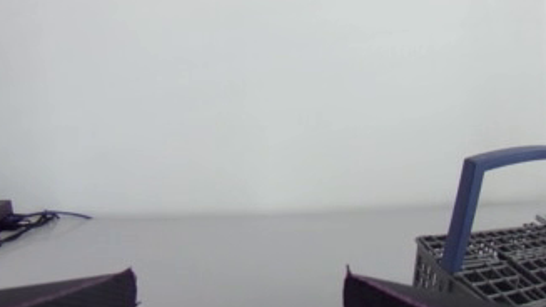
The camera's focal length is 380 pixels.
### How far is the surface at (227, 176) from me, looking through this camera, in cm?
About 79.6 cm.

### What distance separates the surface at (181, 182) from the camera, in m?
The depth is 0.789 m.

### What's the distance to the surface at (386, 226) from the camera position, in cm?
About 72.2 cm.

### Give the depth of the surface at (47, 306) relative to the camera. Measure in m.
The depth is 0.058 m.

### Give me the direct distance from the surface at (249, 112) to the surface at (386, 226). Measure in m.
About 0.362 m, straight-line.

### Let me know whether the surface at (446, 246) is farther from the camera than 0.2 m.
yes

